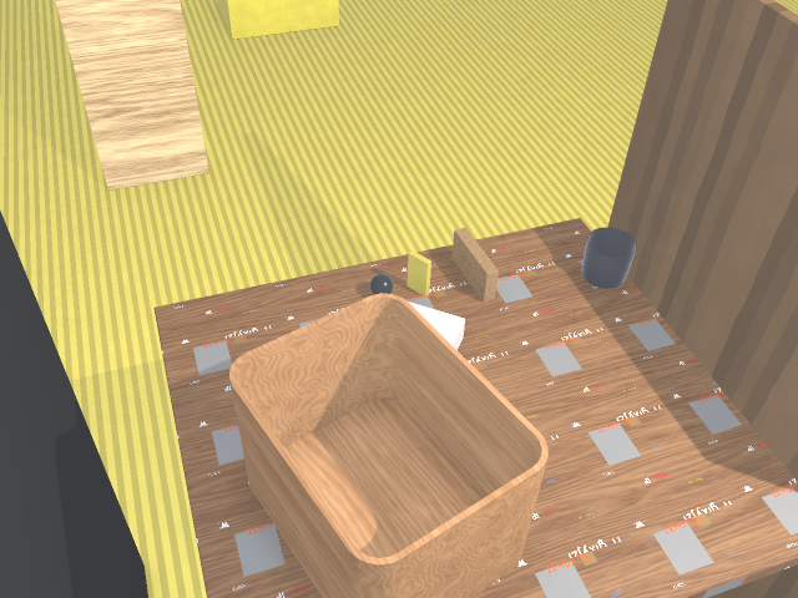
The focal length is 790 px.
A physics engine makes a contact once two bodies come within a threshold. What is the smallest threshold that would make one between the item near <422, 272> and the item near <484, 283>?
7 centimeters.
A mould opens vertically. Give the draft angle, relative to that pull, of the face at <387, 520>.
90 deg.
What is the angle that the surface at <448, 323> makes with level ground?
0 deg.
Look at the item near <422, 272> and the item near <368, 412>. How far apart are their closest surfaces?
22 centimeters.
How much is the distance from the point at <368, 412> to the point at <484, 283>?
30 centimeters.
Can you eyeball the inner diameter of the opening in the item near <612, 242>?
8 centimeters.
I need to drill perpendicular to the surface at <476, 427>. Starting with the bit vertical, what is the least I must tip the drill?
90 deg.
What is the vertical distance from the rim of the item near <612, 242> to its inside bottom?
6 centimeters.
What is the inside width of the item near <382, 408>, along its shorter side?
23 centimeters.
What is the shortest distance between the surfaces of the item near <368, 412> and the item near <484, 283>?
25 centimeters.
